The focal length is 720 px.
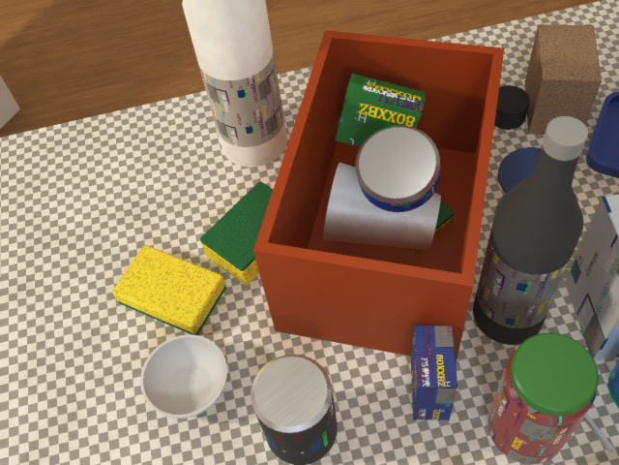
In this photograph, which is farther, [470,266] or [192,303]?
[192,303]

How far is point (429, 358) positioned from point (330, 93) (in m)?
0.344

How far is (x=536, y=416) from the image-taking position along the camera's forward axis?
60.3 centimetres

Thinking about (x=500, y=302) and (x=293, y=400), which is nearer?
(x=293, y=400)

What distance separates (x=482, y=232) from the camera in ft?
2.812

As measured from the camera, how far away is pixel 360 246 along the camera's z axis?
2.811 ft

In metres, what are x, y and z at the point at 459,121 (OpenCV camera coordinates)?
(0.183, -0.135, 0.879)

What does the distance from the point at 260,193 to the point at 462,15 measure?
1.346 metres

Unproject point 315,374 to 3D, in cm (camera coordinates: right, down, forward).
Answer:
(0.6, 12.9, 65.9)

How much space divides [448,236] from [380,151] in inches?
6.96

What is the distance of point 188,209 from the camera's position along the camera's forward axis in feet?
2.988

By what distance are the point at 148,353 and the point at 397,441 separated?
0.289m

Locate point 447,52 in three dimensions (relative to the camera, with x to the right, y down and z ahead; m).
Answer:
(0.151, -0.197, 0.794)

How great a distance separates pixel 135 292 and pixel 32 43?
1522mm

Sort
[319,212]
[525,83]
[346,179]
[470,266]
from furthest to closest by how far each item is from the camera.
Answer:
1. [525,83]
2. [319,212]
3. [346,179]
4. [470,266]

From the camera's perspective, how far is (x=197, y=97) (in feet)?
3.339

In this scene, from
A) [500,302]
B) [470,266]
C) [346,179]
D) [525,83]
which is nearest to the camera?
[470,266]

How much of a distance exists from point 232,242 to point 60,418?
10.41 inches

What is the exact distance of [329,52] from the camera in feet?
2.667

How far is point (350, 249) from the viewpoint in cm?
85.6

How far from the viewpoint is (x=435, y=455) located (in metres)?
0.719

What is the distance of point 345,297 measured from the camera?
2.302 feet

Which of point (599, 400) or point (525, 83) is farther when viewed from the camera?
point (525, 83)
